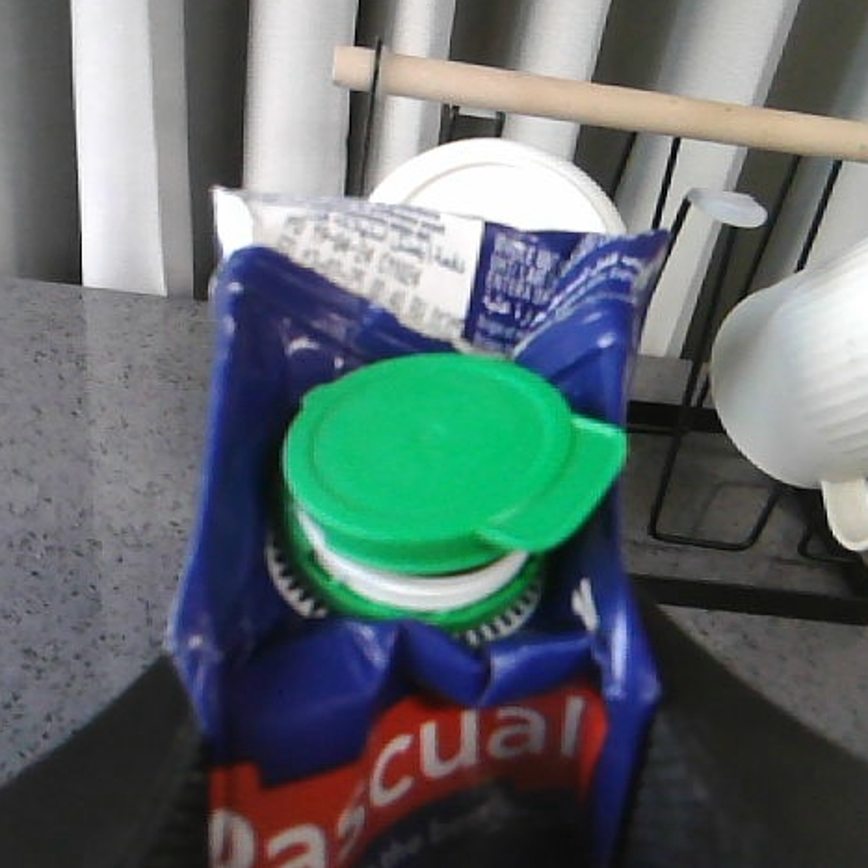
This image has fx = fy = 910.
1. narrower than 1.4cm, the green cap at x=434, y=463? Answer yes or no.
no
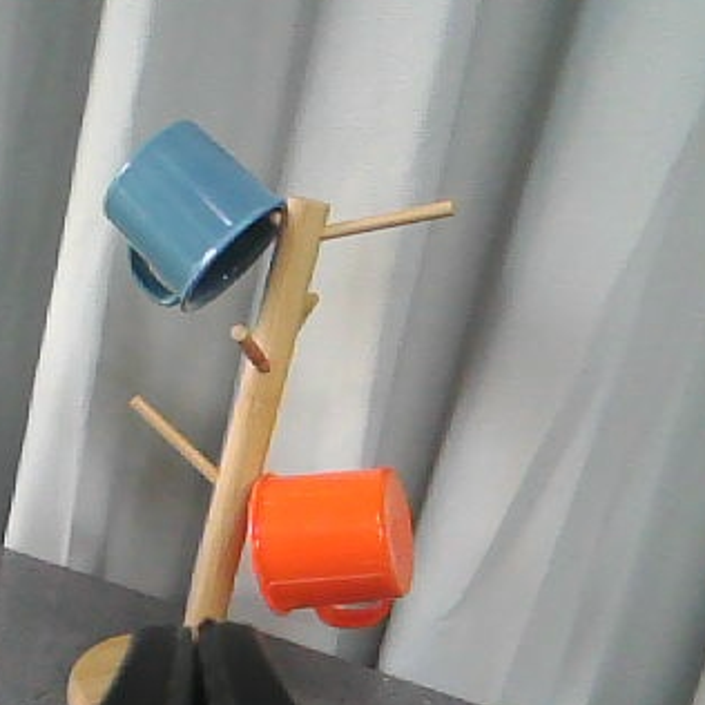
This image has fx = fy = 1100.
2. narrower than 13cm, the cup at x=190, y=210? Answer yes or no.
yes
